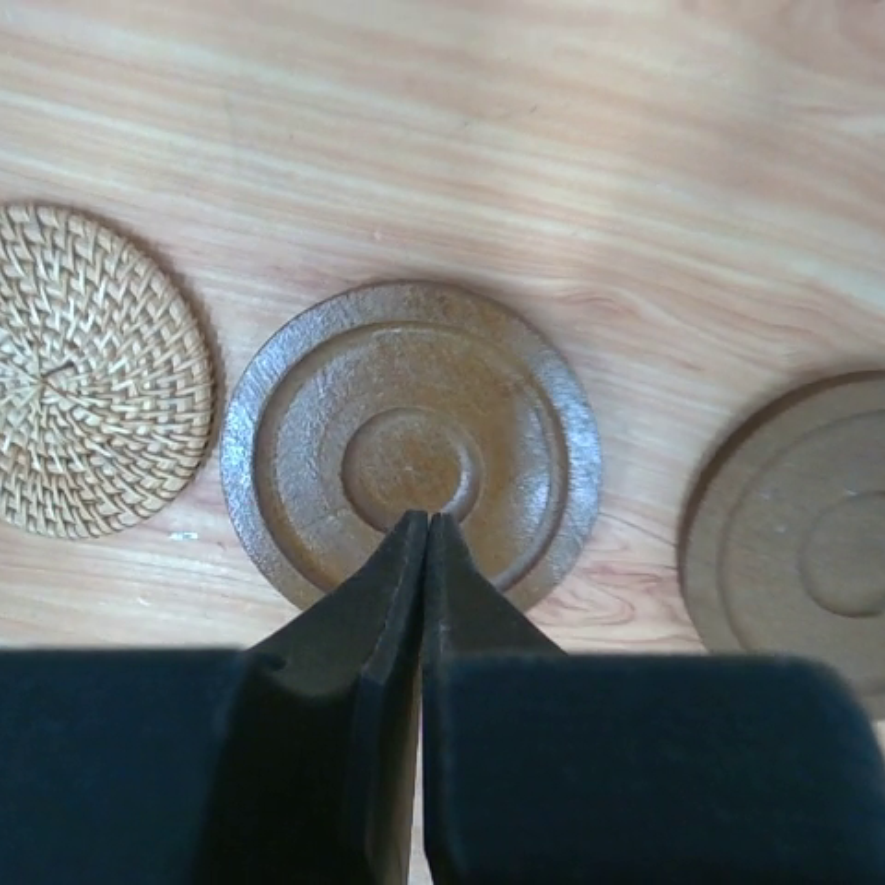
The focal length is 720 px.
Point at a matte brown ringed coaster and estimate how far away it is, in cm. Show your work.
Position in the image: (401, 397)
Endpoints: (222, 443), (598, 446)
Span in the image = sqrt((598 - 222)**2 + (446 - 443)**2) = 376 px
Real span ~ 10.8 cm
Depth = focal length * real span / span in the image = 720 * 10.8 / 376 = 20.7 cm
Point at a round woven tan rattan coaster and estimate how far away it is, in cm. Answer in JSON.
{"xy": [48, 360], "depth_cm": 20.7}
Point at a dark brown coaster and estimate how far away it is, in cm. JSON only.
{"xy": [867, 526], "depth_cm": 20.9}
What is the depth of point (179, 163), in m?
0.196
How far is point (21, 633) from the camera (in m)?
0.237
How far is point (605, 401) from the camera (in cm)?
21.0
